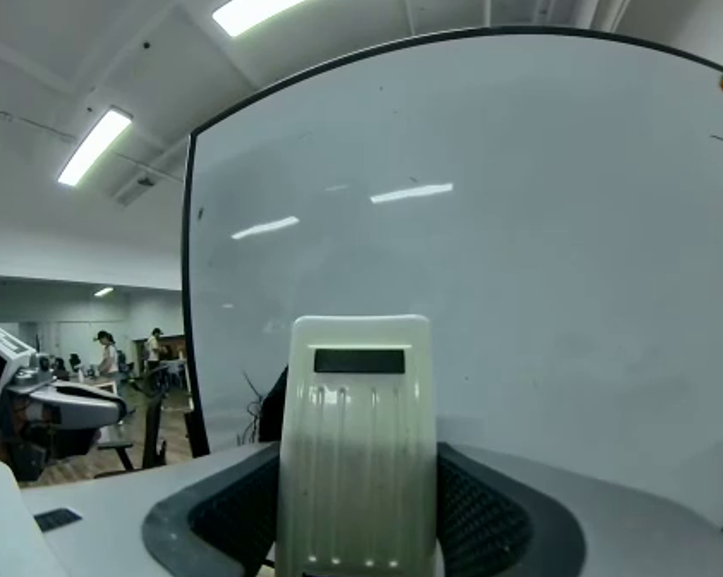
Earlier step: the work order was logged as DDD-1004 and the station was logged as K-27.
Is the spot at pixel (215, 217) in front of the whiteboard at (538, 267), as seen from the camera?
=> no
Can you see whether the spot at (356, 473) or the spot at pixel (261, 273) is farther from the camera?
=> the spot at pixel (261, 273)
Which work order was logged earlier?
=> DDD-1004
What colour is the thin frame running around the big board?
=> The frame is black.
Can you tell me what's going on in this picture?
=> A pale, ridged plastic piece with a black rectangle on it sits between two dark gripper fingers in front of a large whiteboard, with people and equipment in the room behind.
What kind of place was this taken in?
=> A large indoor workspace or lab
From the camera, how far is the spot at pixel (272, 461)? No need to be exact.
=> 72 mm
